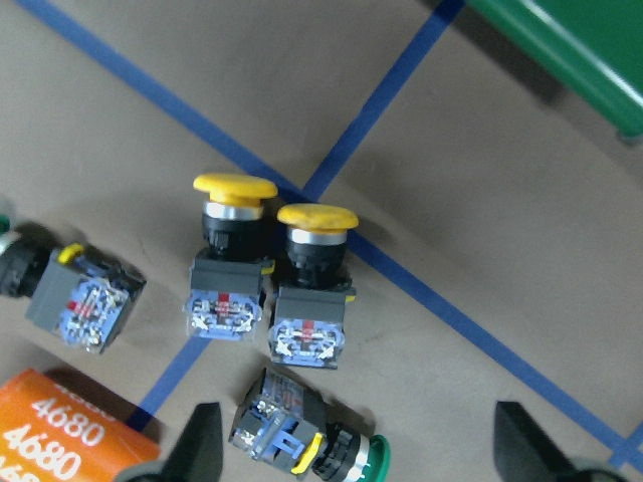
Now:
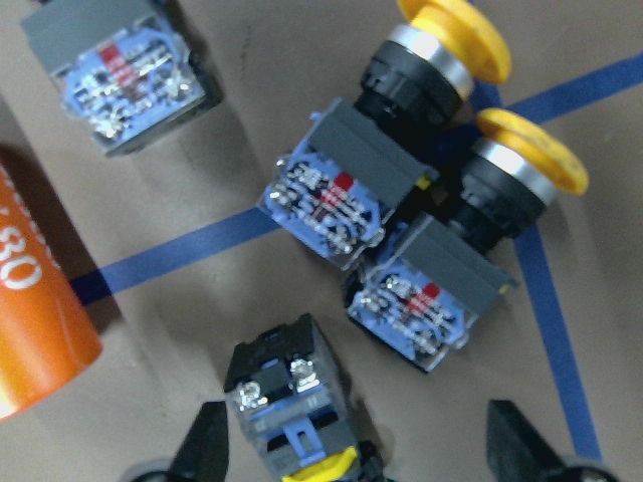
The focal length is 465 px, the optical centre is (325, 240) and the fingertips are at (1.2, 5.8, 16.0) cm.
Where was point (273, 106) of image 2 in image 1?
[175, 267]
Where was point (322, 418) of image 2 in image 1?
[290, 426]
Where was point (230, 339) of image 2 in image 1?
[231, 407]
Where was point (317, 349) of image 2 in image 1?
[270, 390]
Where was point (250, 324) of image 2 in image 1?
[236, 393]
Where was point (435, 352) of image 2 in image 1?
[333, 355]
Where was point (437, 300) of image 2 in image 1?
[314, 328]
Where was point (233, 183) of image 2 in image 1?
[179, 320]
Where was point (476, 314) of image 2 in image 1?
[340, 323]
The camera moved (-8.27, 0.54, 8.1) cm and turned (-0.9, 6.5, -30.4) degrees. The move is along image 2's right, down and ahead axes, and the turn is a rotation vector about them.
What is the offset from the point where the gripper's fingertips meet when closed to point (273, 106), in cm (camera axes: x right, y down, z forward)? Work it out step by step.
In image 1: (175, 267)
Lens distortion: small
Without the rotation = (175, 267) rotated by (0.9, -6.5, 30.4) degrees = (126, 164)
Disparity in x = 126 - 273 = -147 px
Pixels from centre = 126 - 325 = -199 px
Depth = (focal length · move right - pixels from centre · move ahead) / disparity = (465 · (-8.27) - (-199) · 8.1) / (-147) = (-3845.55 - (-1611.9)) / (-147) = -2233.65 / (-147) = 15.2 cm
Right of the camera = (x - centre x) · depth / focal length = (273 - 325) · 15.2 / 465 = -1.7 cm
Down from the camera = (y - centre y) · depth / focal length = (106 - 240) · 15.2 / 465 = -4.4 cm
From the fingertips = (right, down, depth) - fingertips = (-1.7, -4.4, 15.2) - (1.2, 5.8, 16.0) = (-2.9, -10.2, -0.8) cm
Would closing now pinch that exact spot? no
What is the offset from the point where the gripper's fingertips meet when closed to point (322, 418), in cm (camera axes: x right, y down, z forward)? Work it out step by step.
In image 1: (290, 426)
Lens distortion: small
Without the rotation = (290, 426) rotated by (0.9, -6.5, 30.4) degrees = (149, 365)
Disparity in x = 149 - 322 = -173 px
Pixels from centre = 149 - 325 = -176 px
Depth = (focal length · move right - pixels from centre · move ahead) / disparity = (465 · (-8.27) - (-176) · 8.1) / (-173) = (-3845.55 - (-1425.6)) / (-173) = -2419.95 / (-173) = 14.0 cm
Right of the camera = (x - centre x) · depth / focal length = (322 - 325) · 14.0 / 465 = -0.1 cm
Down from the camera = (y - centre y) · depth / focal length = (418 - 240) · 14.0 / 465 = 5.4 cm
From the fingertips = (right, down, depth) - fingertips = (-0.1, 5.4, 14.0) - (1.2, 5.8, 16.0) = (-1.3, -0.4, -2.0) cm
Would closing now pinch that exact spot? yes
